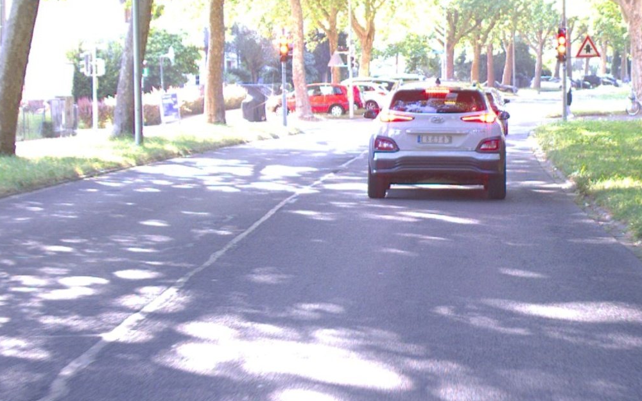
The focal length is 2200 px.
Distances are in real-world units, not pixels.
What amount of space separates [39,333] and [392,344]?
2177 millimetres

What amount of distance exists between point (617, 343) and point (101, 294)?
14.2ft

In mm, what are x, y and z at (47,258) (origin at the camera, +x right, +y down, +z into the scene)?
(-2277, 484, 18540)

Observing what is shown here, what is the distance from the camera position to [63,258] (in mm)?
18567

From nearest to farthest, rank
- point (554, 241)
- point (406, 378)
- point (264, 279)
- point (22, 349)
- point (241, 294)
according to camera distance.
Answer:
1. point (406, 378)
2. point (22, 349)
3. point (241, 294)
4. point (264, 279)
5. point (554, 241)

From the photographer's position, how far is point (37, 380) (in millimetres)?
11134

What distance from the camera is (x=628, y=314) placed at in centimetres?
1403

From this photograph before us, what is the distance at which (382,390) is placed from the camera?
35.2ft

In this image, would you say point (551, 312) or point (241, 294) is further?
point (241, 294)

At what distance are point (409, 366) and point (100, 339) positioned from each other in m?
2.13

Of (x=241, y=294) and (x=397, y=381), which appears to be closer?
(x=397, y=381)

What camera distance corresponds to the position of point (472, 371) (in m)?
11.4

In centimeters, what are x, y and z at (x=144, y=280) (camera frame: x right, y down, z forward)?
(-131, 59, 1646)

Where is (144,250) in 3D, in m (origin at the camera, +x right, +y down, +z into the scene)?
(-1.53, 0.43, 19.16)

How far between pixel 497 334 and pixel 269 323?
1.47m

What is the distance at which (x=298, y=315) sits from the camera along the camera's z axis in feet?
46.3

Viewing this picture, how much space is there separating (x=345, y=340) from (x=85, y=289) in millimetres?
3707

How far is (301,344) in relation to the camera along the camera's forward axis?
12510 millimetres

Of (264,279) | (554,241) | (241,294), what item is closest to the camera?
(241,294)

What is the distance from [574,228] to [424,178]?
635cm

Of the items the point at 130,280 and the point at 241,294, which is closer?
the point at 241,294

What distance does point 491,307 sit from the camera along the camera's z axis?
1450cm

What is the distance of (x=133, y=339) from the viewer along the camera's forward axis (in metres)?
12.9
